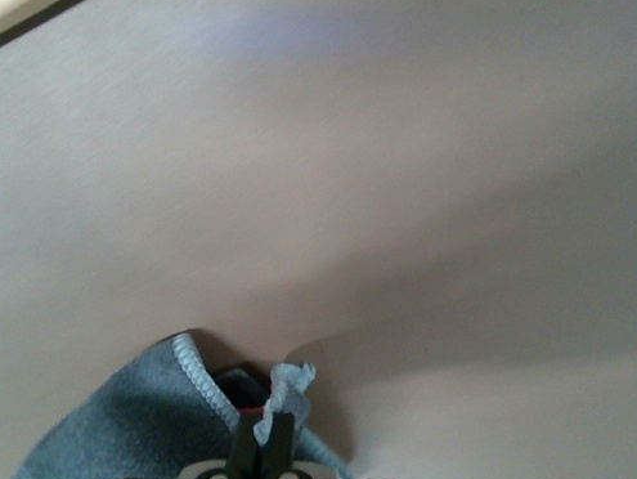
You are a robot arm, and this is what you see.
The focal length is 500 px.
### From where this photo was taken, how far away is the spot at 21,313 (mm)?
188 millimetres, roughly.

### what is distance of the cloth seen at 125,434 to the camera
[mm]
Its depth is about 178 millimetres.

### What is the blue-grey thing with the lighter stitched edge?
It is a piece of cloth.

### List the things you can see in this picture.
cloth, gripper, pale surface

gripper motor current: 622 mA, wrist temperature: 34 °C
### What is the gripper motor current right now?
The gripper motor current is 622 mA.

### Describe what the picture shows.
A dark gripper is at a blue-grey cloth with a stitched edge, which lies on a plain pale surface with soft shadows across it.

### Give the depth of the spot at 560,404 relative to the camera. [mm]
Depth: 191 millimetres.

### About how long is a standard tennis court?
A standard tennis court is about 23.8 metres long.

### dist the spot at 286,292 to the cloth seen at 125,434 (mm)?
About 80 millimetres apart.

